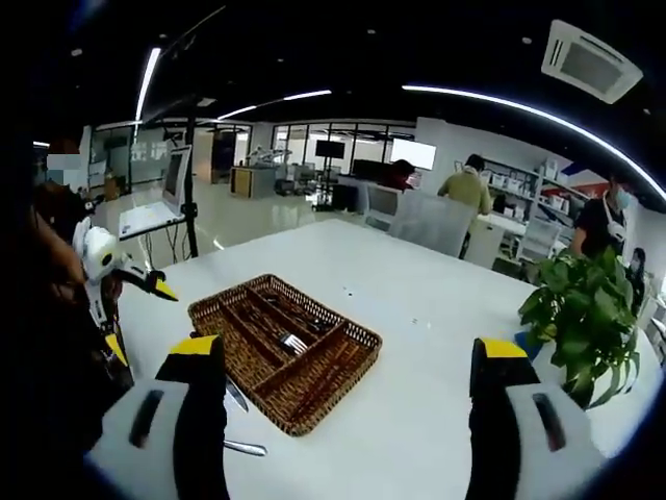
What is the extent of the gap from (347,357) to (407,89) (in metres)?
4.242

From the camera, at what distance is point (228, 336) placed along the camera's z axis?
1.255ft

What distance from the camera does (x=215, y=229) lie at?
10.018 feet

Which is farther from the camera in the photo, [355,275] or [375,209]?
[375,209]

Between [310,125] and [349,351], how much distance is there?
6661 millimetres

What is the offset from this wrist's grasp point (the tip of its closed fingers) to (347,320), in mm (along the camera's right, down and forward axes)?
(-9, 108, 311)

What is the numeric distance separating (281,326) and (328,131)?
623.0 cm

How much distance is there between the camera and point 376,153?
5721mm

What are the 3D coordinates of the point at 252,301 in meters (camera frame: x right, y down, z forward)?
(-0.234, 0.149, 0.500)

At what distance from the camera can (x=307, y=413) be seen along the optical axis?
265 mm

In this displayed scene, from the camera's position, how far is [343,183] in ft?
16.234

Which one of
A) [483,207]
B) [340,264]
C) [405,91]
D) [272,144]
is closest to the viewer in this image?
[340,264]

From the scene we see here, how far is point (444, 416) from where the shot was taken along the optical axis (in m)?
0.268

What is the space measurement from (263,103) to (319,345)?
599.8 centimetres

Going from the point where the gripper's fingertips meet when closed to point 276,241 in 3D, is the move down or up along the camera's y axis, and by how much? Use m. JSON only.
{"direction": "up", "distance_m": 0.060}

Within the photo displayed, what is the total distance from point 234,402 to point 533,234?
277.8cm

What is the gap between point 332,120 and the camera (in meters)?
5.596

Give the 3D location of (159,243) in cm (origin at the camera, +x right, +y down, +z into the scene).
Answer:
(-273.0, 1.7, 235.3)

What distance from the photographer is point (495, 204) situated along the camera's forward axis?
4.234m

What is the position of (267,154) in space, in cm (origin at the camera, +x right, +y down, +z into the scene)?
(-211.1, -236.2, 534.0)

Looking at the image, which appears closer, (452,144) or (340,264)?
(340,264)

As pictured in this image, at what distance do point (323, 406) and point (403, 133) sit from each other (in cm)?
635.4

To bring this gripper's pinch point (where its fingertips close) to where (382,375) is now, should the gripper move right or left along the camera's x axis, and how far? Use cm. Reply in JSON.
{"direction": "right", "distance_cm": 5.9}

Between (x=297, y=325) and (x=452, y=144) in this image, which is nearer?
(x=297, y=325)

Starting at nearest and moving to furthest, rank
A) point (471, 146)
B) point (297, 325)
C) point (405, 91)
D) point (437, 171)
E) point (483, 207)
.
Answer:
point (297, 325)
point (483, 207)
point (405, 91)
point (471, 146)
point (437, 171)

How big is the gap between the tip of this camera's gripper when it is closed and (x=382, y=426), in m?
0.279

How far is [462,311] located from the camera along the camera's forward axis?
57.5cm
